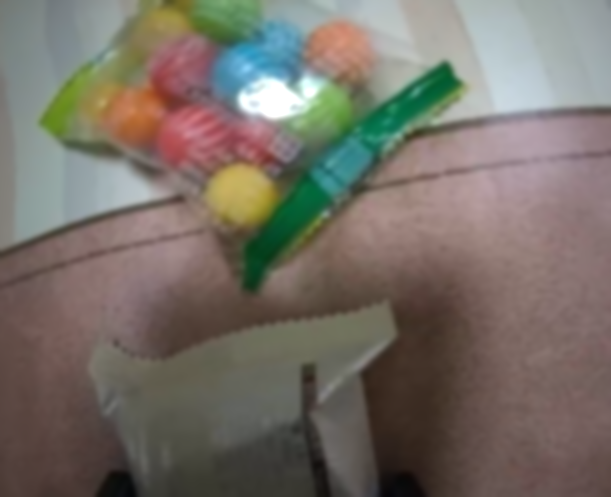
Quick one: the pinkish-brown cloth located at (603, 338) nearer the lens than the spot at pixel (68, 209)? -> yes
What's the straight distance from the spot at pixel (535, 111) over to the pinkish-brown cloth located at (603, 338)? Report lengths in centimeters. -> 6.1 centimeters
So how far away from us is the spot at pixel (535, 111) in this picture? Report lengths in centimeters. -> 11.2 centimeters
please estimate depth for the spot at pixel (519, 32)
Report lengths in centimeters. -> 11.5 centimeters
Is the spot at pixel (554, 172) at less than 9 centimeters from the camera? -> no
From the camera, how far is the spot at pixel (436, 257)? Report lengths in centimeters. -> 10.9 centimeters
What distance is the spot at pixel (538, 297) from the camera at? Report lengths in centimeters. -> 10.4 centimeters
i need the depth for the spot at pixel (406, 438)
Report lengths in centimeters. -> 10.4 centimeters
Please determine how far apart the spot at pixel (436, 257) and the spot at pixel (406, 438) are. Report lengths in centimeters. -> 4.4 centimeters
